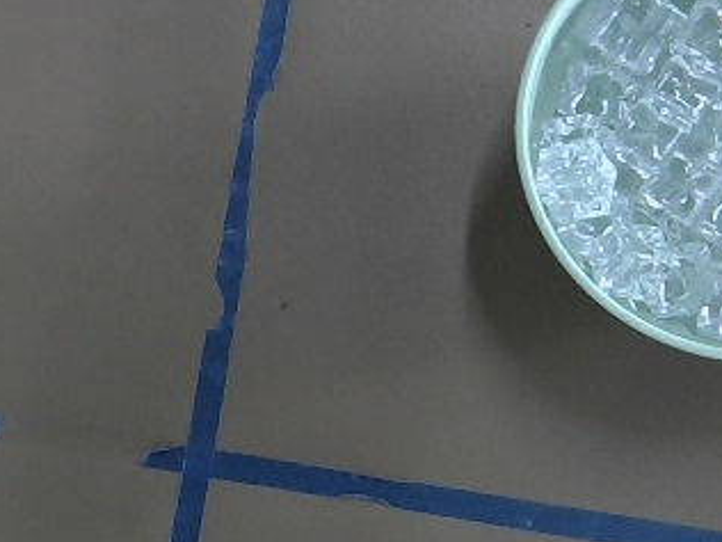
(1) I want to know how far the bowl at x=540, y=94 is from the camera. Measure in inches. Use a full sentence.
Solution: The distance between the lens and the bowl at x=540, y=94 is 12.9 inches.
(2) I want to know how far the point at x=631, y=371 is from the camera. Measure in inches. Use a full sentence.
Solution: The distance between the lens and the point at x=631, y=371 is 14.3 inches.
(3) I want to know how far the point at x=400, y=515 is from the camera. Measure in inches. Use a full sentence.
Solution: The distance between the lens and the point at x=400, y=515 is 14.2 inches.
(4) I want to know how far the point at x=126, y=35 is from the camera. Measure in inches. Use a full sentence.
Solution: The distance between the lens and the point at x=126, y=35 is 15.0 inches.
